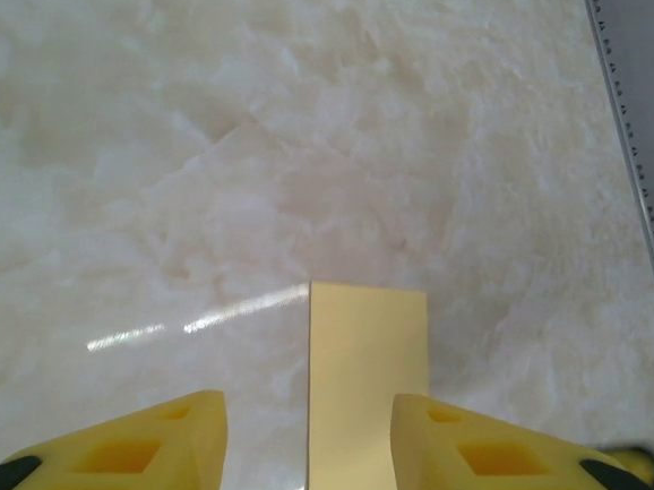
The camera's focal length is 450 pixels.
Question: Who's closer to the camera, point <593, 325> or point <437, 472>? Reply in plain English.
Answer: When point <593, 325> and point <437, 472> are compared by distance to the camera, the closer is point <437, 472>.

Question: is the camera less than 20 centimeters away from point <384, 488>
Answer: No.

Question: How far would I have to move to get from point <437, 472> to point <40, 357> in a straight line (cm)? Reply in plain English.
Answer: The straight-line distance between point <437, 472> and point <40, 357> is 17.6 centimeters.

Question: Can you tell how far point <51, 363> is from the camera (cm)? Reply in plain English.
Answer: The camera sees point <51, 363> at a depth of 17.9 centimeters.

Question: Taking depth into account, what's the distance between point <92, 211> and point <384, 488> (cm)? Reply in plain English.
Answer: The actual distance between point <92, 211> and point <384, 488> is close to 22.7 centimeters.

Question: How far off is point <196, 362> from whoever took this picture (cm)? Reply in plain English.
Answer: The z-distance from the camera to point <196, 362> is 21.4 centimeters.

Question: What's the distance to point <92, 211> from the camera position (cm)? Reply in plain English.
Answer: The z-distance from the camera to point <92, 211> is 19.6 centimeters.

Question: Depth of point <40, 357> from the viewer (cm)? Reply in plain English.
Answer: The distance from the camera to point <40, 357> is 17.7 centimeters.

